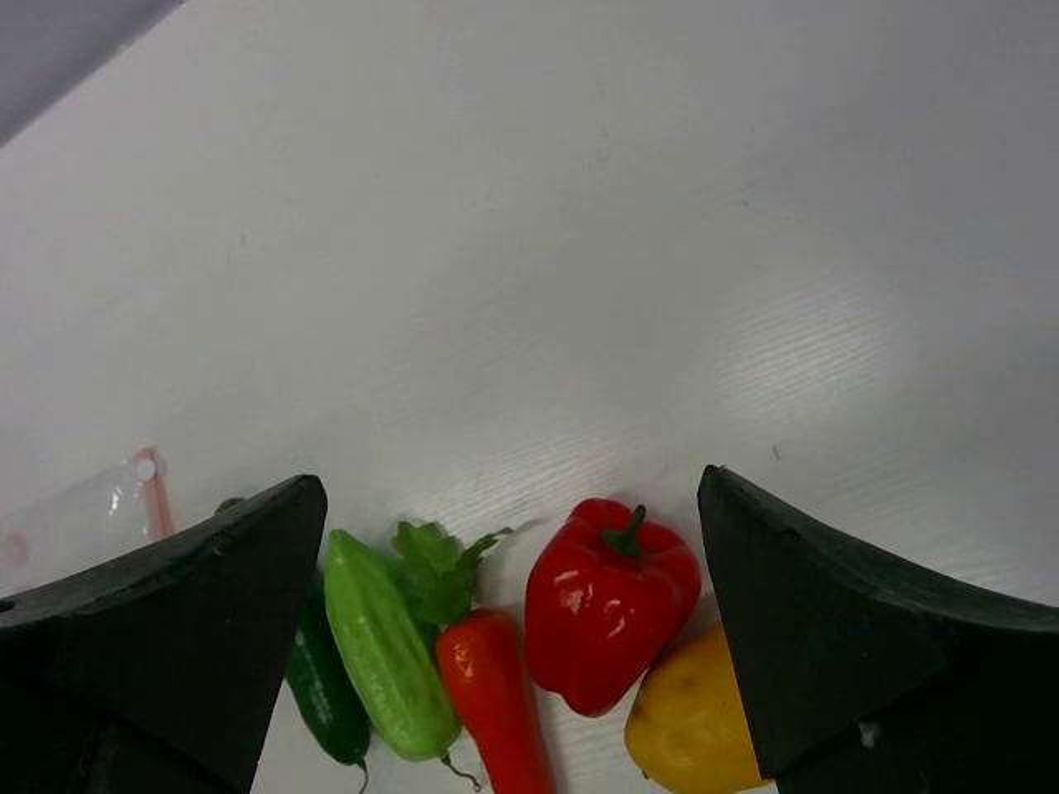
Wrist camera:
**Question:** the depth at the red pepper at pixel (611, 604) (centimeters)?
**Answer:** Its depth is about 27.9 cm.

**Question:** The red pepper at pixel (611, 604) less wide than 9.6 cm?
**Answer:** yep

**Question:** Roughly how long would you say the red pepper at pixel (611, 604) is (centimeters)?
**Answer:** Approximately 9.5 cm.

